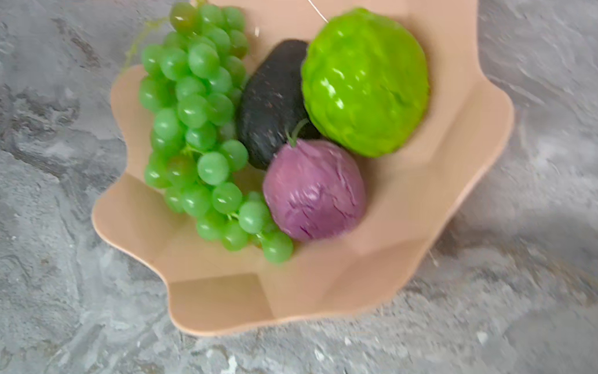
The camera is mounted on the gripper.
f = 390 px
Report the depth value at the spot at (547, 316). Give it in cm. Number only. 19.8
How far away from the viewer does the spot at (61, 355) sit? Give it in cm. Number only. 30.5
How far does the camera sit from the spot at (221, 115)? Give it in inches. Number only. 10.2
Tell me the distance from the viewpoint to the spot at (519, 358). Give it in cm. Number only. 19.5
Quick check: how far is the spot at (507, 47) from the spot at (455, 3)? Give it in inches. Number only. 2.9
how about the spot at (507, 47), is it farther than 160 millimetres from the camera yes
